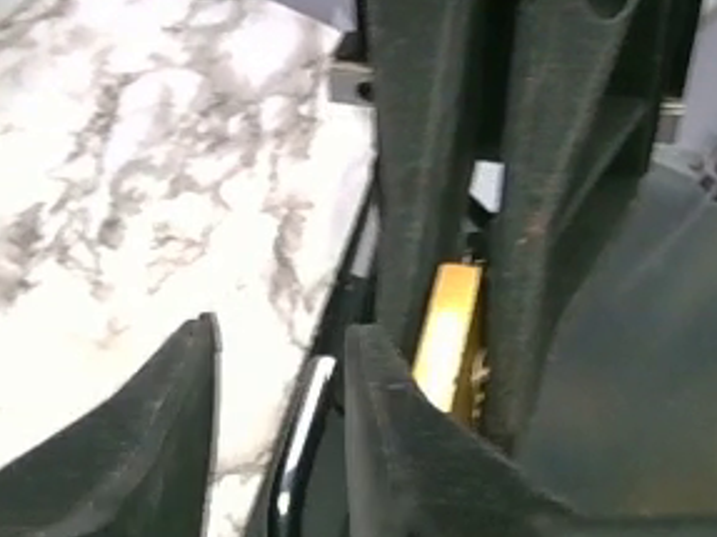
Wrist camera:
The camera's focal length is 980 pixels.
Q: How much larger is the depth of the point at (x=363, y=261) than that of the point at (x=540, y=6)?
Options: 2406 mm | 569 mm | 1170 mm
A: 569 mm
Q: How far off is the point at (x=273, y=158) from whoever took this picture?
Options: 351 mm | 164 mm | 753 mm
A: 753 mm
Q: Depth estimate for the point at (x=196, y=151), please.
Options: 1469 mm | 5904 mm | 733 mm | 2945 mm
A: 733 mm
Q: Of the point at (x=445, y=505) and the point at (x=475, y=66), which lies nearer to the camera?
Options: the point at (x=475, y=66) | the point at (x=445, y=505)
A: the point at (x=445, y=505)
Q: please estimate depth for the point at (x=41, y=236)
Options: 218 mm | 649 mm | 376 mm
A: 649 mm
